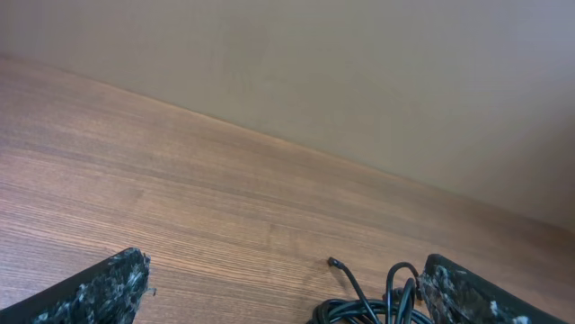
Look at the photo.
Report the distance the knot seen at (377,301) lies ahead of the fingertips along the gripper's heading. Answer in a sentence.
The gripper's remaining advance to be level with the knot seen at (377,301) is 133 mm.
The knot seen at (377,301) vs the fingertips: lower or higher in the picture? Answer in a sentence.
In the picture, the knot seen at (377,301) appears lower than the fingertips.
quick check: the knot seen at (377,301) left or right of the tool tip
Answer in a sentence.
In this image, the knot seen at (377,301) sits on the gripper's right.
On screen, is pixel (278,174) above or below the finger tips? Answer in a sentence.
Pixel (278,174) appears above the finger tips in the picture.
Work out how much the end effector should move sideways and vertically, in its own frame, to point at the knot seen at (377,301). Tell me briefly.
Go 93 mm right and 186 mm down.
